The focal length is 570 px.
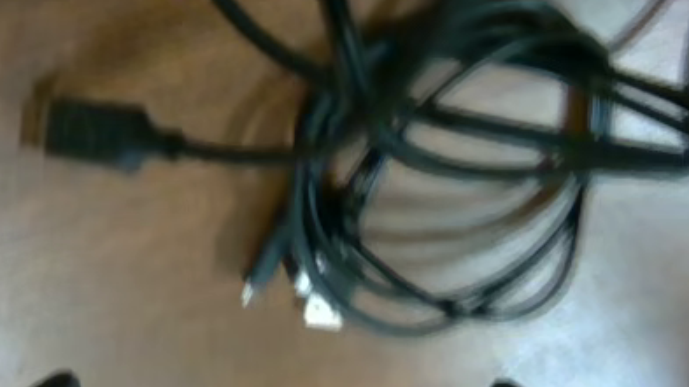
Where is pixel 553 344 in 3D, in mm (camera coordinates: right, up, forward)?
(76, -55, 214)

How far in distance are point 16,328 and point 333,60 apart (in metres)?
0.118

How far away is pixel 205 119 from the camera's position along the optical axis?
142 millimetres

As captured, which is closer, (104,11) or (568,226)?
(104,11)

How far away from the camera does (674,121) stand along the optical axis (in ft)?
0.565

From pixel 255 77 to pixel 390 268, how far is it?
0.074 m

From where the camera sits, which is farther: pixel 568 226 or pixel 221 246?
pixel 568 226

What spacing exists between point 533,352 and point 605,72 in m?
0.107

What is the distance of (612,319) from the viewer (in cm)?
21.5

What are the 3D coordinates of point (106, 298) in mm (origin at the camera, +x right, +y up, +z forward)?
(-69, -31, 159)

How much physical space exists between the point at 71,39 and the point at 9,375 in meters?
0.107

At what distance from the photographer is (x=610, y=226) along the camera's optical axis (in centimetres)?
19.2

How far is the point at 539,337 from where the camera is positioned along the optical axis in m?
0.210

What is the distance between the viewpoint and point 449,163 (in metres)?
0.161

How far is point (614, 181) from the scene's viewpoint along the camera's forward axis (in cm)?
18.3

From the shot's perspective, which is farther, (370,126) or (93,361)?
(93,361)

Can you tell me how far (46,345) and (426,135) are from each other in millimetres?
128

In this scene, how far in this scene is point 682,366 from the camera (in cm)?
23.9

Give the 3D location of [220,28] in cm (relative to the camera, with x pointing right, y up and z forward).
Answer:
(-2.9, 3.9, 13.2)

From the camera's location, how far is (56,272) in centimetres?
15.2

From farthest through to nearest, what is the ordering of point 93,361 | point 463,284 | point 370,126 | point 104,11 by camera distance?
point 463,284 > point 93,361 > point 370,126 > point 104,11

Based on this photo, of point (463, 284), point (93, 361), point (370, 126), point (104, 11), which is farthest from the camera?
point (463, 284)

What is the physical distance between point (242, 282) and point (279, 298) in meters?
0.013
